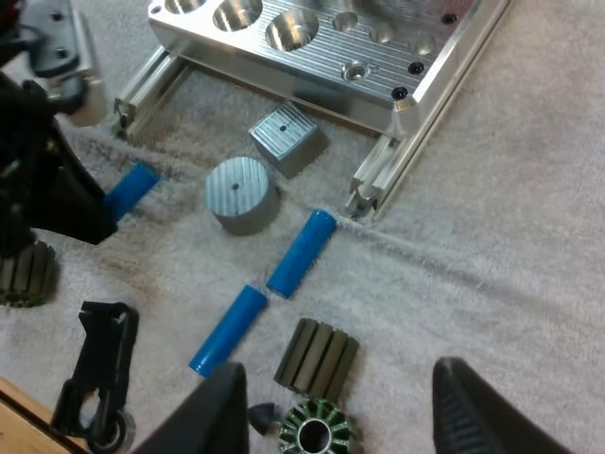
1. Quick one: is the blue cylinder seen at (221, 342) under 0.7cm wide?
No
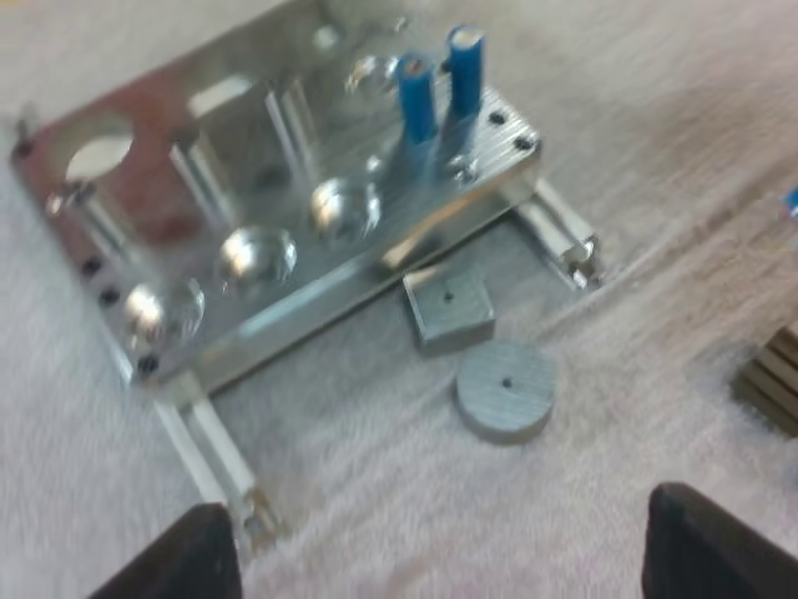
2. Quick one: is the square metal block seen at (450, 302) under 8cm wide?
Yes
